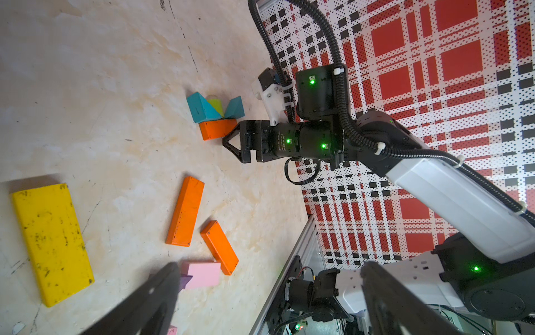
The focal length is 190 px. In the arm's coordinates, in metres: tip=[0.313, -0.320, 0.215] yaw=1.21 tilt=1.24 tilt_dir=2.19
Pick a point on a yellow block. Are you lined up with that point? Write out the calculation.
Yellow block: at (54, 206)
Where the gripper would land if lowered vertically: (105, 265)
Gap right in the picture ~ -0.055 m
Gap up in the picture ~ 0.043 m
Picture right, in the arm's axes = (cos(yaw), sin(yaw)) = (cos(1.21), sin(1.21)) = (0.353, 0.936)
Picture up, in the arm's axes = (-sin(yaw), cos(yaw)) = (-0.936, 0.353)
Move = gap right * picture right + gap up * picture up = -0.055 * (0.353, 0.936) + 0.043 * (-0.936, 0.353) = (-0.060, -0.036) m
Target = tip + move = (0.313, -0.320) + (-0.060, -0.036) = (0.253, -0.356) m
Distance to move = sqrt((-0.060)**2 + (-0.036)**2) = 0.070 m
Lined up (within 0.02 m)? 0.070 >= 0.02, so no
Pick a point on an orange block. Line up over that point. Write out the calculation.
Orange block: at (186, 210)
Where the gripper would land if lowered vertically: (105, 265)
Gap right in the picture ~ 0.069 m
Gap up in the picture ~ 0.063 m
Picture right, in the arm's axes = (cos(yaw), sin(yaw)) = (cos(1.21), sin(1.21)) = (0.353, 0.936)
Picture up, in the arm's axes = (-sin(yaw), cos(yaw)) = (-0.936, 0.353)
Move = gap right * picture right + gap up * picture up = 0.069 * (0.353, 0.936) + 0.063 * (-0.936, 0.353) = (-0.035, 0.087) m
Target = tip + move = (0.313, -0.320) + (-0.035, 0.087) = (0.278, -0.233) m
Distance to move = sqrt((-0.035)**2 + 0.087**2) = 0.094 m
Lined up to begin with (within 0.02 m)? 0.094 >= 0.02, so no
